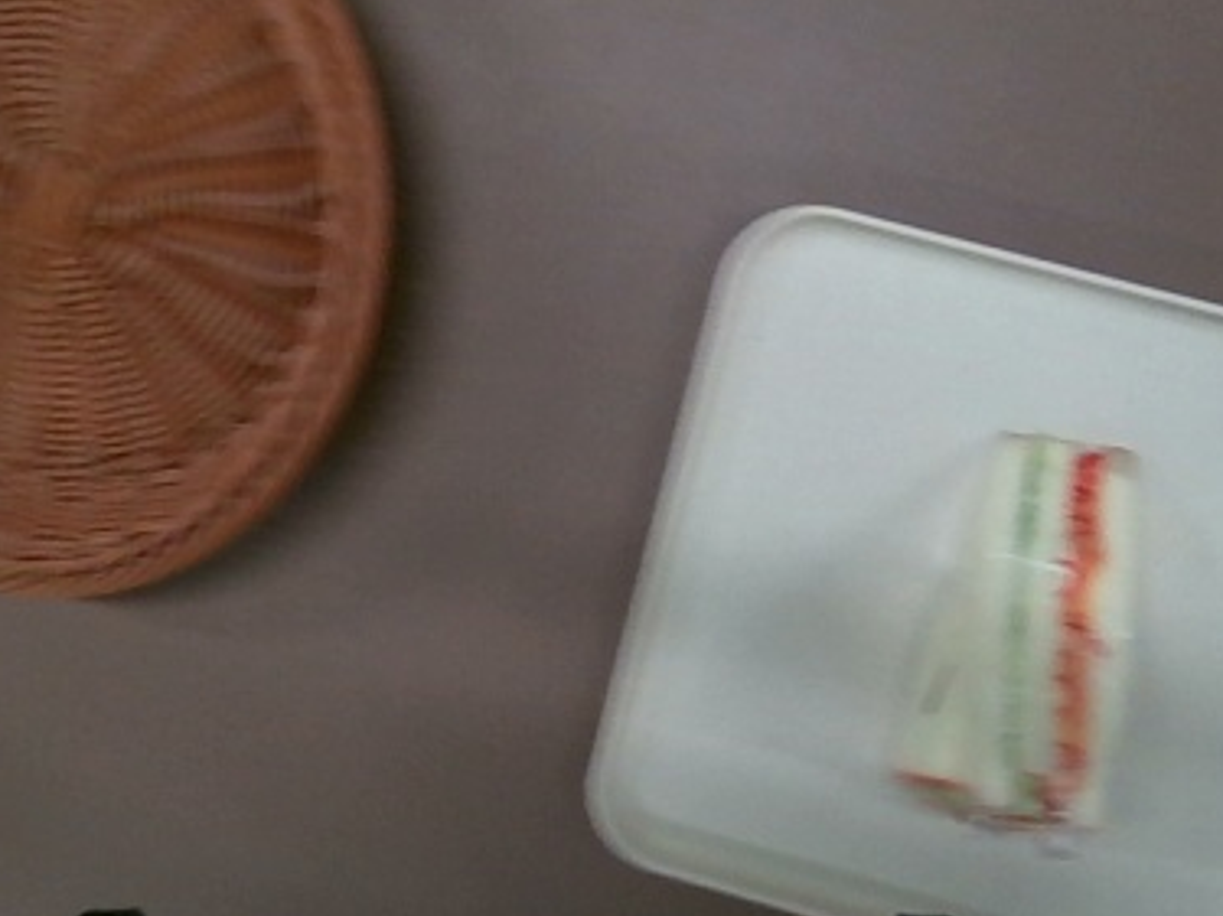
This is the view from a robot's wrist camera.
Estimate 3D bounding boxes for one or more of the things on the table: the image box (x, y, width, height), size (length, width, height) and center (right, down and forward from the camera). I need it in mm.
- clear plastic object: [897, 434, 238, 417]; [145, 57, 97]; [141, 67, 428] mm

